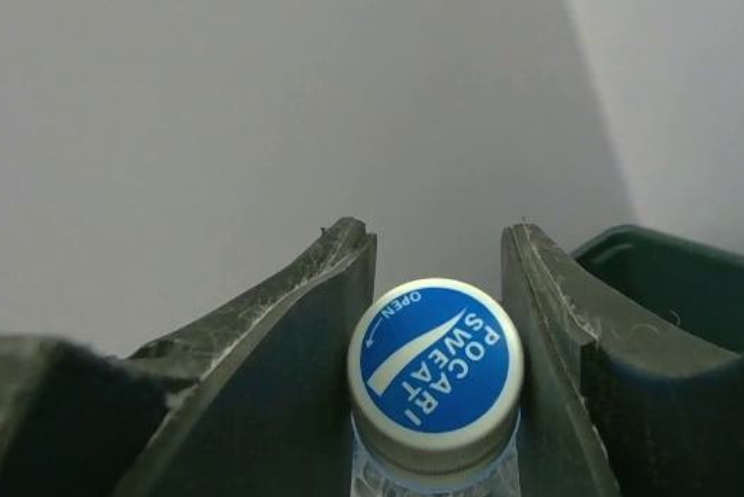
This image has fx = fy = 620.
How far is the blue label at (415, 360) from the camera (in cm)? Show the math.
Actual size ~ 2.4 cm
Opposite edges: (362, 360), (508, 360)
Apparent size = 508 - 362 = 146 px
Depth = focal length * actual size / apparent size = 620 * 2.4 / 146 = 10.2 cm
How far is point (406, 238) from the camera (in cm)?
55.6
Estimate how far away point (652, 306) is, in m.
0.56
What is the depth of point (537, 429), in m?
0.10
